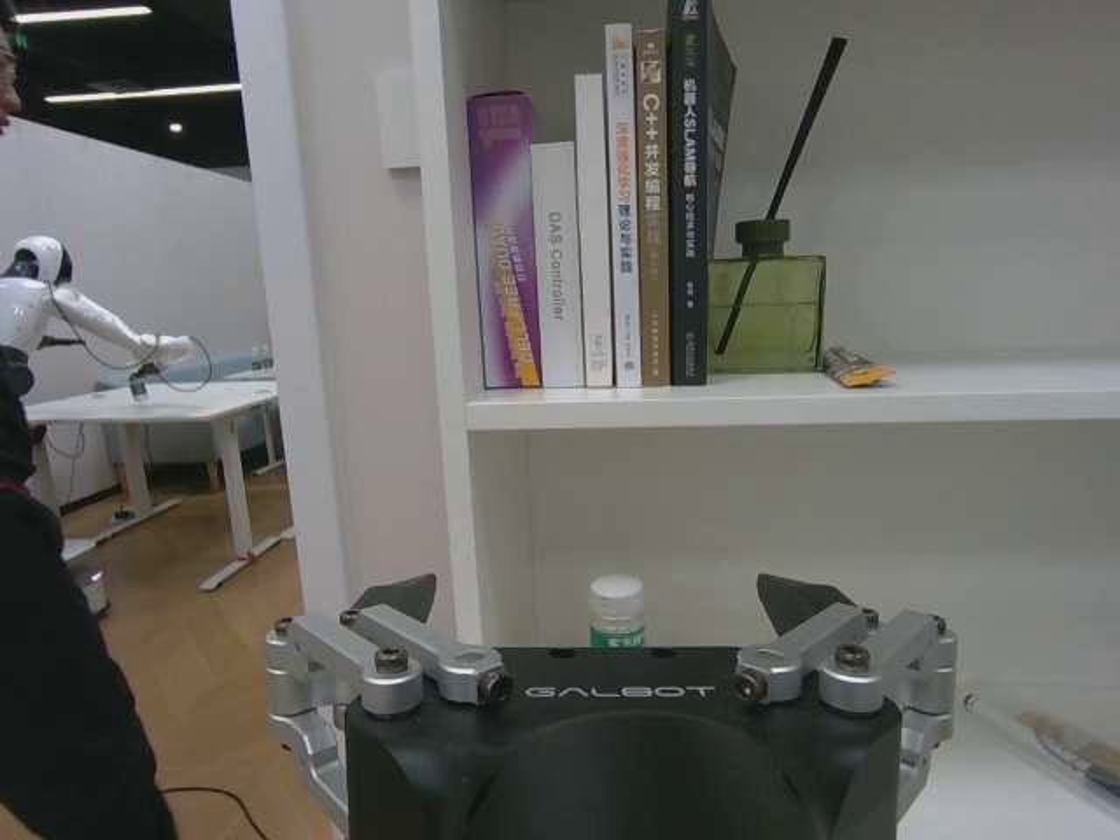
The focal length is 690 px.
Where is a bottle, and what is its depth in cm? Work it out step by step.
Location: (616, 599)
Edges: (590, 610), (643, 610)
Size in the image = 643 - 590 = 53 px
Real size: about 3.8 cm
Depth = focal length * real size / size in the image = 690 * 3.8 / 53 = 49.5 cm
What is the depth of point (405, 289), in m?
0.69
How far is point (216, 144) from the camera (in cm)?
525.1
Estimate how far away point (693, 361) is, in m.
0.48
